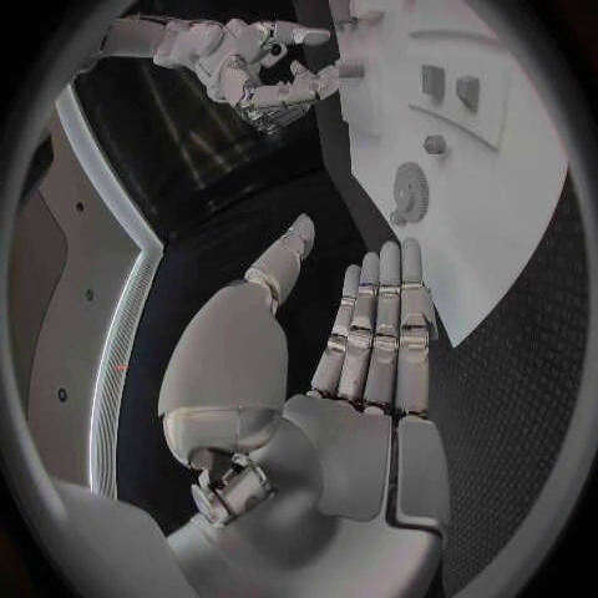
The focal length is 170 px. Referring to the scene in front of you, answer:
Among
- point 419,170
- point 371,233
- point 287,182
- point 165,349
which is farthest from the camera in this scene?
point 287,182

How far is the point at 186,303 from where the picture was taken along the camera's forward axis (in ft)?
3.02

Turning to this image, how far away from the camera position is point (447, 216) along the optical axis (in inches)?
4.93

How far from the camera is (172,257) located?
1317 millimetres

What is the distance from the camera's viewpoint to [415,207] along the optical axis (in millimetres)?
164

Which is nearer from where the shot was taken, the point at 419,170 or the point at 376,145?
the point at 419,170

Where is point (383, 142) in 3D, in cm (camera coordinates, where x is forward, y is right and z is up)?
(18.5, 11.5, 17.7)

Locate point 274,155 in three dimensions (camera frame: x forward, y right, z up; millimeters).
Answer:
(1202, -220, 949)

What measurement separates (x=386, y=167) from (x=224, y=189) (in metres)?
1.57

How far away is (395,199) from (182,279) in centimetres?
133.0

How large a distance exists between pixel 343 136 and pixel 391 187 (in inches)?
7.14

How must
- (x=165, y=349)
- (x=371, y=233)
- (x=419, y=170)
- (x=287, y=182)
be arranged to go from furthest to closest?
(x=287, y=182) > (x=165, y=349) > (x=371, y=233) > (x=419, y=170)

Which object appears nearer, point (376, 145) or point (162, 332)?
point (376, 145)

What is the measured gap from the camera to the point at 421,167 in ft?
0.45

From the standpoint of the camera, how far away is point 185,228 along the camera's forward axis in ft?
4.98

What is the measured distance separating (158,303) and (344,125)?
1414mm

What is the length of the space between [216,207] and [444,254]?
1.76 meters

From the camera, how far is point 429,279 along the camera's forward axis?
0.613 ft

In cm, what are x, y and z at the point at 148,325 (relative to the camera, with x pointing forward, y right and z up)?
(92.4, -109.7, -15.4)

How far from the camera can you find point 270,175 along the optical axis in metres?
1.32

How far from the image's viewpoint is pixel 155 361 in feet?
2.46

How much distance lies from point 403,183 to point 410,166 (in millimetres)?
21

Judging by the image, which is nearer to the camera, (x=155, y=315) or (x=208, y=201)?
(x=155, y=315)
